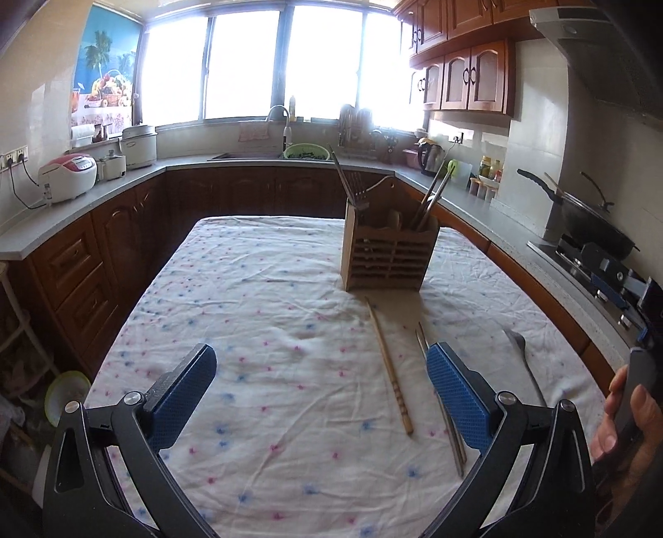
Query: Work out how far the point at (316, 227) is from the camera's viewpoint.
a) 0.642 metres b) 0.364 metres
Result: a
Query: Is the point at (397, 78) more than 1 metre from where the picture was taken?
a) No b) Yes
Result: b
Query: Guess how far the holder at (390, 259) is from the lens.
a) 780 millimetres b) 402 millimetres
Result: b
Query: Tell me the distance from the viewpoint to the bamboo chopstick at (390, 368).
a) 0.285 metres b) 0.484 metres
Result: a
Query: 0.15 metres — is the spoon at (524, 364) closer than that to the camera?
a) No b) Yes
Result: a
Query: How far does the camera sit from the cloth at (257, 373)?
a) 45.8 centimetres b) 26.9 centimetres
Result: b
